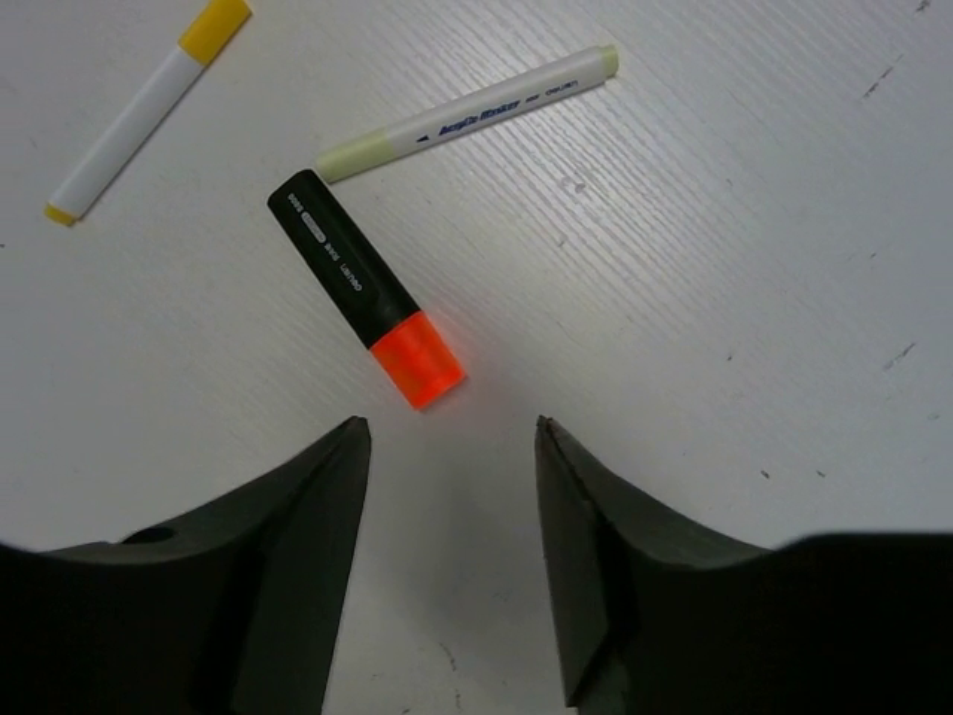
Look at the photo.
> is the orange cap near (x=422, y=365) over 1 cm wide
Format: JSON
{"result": true}
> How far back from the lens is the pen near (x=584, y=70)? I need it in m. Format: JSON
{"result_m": 0.22}
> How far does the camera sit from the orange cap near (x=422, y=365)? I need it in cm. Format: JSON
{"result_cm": 23}
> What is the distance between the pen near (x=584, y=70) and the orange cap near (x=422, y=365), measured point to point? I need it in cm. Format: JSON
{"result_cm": 13}
